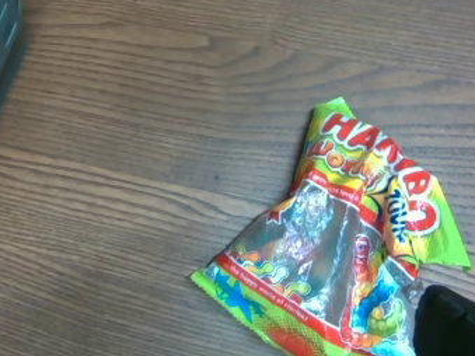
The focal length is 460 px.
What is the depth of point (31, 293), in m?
0.314
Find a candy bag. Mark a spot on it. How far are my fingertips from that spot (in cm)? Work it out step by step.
Where the fingertips would meet: pixel (165, 311), depth ≈ 9.5 cm
Candy bag: pixel (313, 276), depth ≈ 26.5 cm
Ahead = object depth − fingertip depth = 26.5 − 9.5 = 17.0 cm
Right of the fingertips ≈ 8.4 cm
Down from the fingertips ≈ 4.0 cm
Total distance = √(ahead² + right² + down²) = √(17.0² + 8.4² + 4.0²) = 19.4 cm
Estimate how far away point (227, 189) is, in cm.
32.3
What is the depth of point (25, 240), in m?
0.326
